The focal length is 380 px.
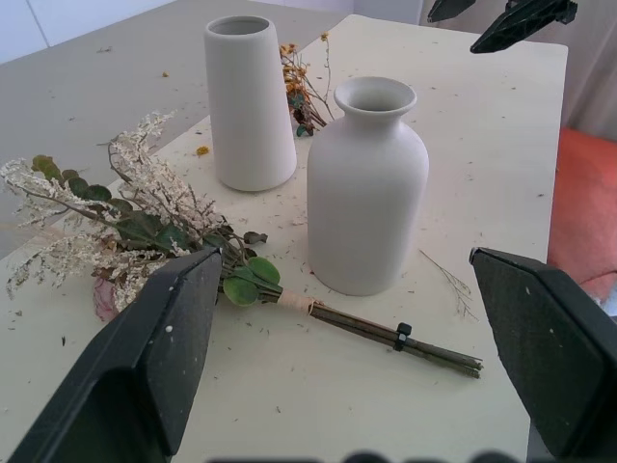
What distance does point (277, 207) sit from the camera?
1.166 ft

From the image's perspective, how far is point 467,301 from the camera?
0.28 metres

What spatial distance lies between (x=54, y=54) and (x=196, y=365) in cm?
76.3

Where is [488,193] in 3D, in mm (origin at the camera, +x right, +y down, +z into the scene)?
(175, -39, 369)

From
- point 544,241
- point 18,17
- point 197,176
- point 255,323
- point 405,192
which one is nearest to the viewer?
point 405,192

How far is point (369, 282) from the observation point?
10.80 inches

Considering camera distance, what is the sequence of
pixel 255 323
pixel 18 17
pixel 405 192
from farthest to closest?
pixel 18 17, pixel 255 323, pixel 405 192

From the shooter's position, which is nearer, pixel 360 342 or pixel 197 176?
pixel 360 342

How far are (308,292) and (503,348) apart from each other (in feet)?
0.67

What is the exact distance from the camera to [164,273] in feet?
0.25

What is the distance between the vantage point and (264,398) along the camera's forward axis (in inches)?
9.21

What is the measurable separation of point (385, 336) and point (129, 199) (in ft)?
0.63

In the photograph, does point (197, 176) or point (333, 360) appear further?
point (197, 176)

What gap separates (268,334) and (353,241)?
88 millimetres

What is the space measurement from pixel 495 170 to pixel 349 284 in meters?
0.23

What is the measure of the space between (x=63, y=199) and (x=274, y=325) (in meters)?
0.16

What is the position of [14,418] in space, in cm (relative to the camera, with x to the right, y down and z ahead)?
(-17.8, 11.2, 22.6)

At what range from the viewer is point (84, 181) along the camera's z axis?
263 millimetres

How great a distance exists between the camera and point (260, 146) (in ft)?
1.10

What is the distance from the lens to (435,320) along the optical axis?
0.27 m

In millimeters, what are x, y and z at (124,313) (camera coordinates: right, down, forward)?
(-33, 14, 68)

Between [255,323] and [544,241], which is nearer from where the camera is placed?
[255,323]

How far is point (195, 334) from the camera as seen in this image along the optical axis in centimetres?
8.1
